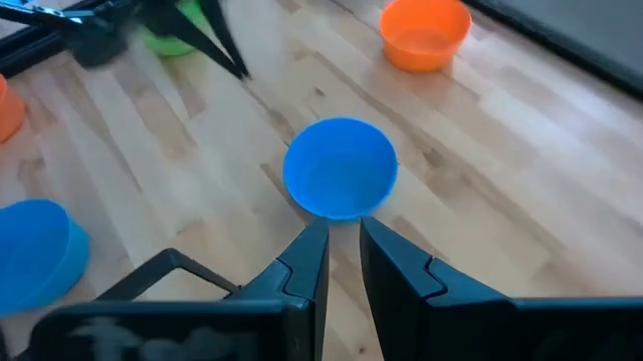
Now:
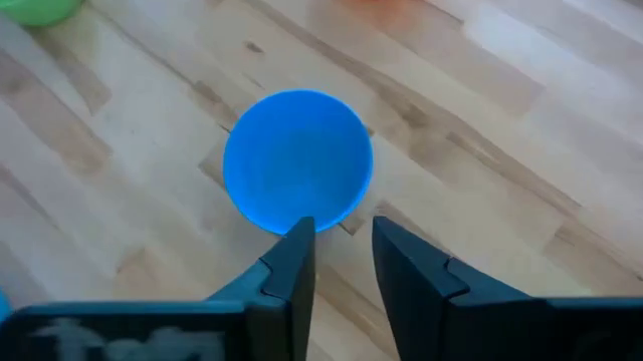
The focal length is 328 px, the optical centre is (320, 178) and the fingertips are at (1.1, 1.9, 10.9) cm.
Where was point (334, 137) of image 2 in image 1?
[368, 161]
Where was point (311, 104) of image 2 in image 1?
[356, 132]
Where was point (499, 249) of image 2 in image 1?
[493, 269]
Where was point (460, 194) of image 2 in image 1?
[465, 221]
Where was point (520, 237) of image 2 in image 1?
[512, 263]
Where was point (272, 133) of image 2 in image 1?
[322, 150]
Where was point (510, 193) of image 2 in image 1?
[506, 227]
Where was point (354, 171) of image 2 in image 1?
[379, 186]
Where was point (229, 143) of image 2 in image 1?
[288, 153]
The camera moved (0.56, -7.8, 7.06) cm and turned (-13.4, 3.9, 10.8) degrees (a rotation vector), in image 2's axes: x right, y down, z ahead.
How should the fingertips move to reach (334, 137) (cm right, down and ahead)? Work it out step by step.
Same point in image 1: (368, 161)
Lens distortion: small
With the camera's turn undone = (368, 161) rotated by (13.4, -3.9, -10.8) degrees = (335, 75)
Parallax in y = 75 - 137 = -62 px
Pixels from centre = 75 - 178 = -103 px
Depth = (focal length × move down - pixels from centre × move ahead) / parallax = (328 × (-7.8) - (-103) × 7.06) / (-62) = (-2558.4 - (-727.18)) / (-62) = -1831.22 / (-62) = 29.5 cm
Right of the camera = (x - centre x) × depth / focal length = (334 - 320) × 29.5 / 328 = 1.3 cm
Down from the camera = (y - centre y) × depth / focal length = (137 - 178) × 29.5 / 328 = -3.7 cm
Offset = (right, down, depth) - fingertips = (1.3, -3.7, 29.5) - (1.1, 1.9, 10.9) = (0.2, -5.6, 18.6) cm
Would the fingertips close on that exact spot? no
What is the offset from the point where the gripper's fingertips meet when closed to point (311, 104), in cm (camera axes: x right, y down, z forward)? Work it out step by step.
Same point in image 1: (356, 132)
Lens distortion: small
With the camera's turn undone = (356, 132) rotated by (13.4, -3.9, -10.8) degrees = (318, 46)
Parallax in y = 46 - 104 = -58 px
Pixels from centre = 46 - 178 = -132 px
Depth = (focal length × move down - pixels from centre × move ahead) / parallax = (328 × (-7.8) - (-132) × 7.06) / (-58) = (-2558.4 - (-931.92)) / (-58) = -1626.48 / (-58) = 28.0 cm
Right of the camera = (x - centre x) × depth / focal length = (311 - 320) × 28.0 / 328 = -0.8 cm
Down from the camera = (y - centre y) × depth / focal length = (104 - 178) × 28.0 / 328 = -6.3 cm
Offset = (right, down, depth) - fingertips = (-0.8, -6.3, 28.0) - (1.1, 1.9, 10.9) = (-1.9, -8.2, 17.1) cm
Would the fingertips close on that exact spot? no
